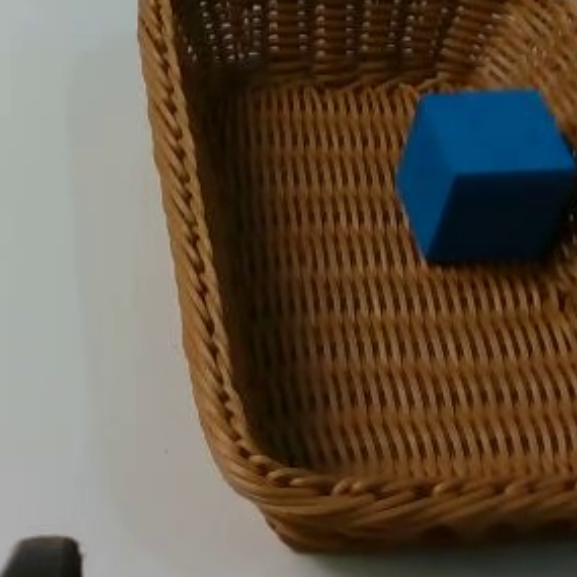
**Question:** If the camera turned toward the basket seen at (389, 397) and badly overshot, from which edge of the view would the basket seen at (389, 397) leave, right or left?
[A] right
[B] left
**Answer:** B

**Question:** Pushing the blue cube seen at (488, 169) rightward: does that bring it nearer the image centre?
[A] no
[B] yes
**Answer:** A

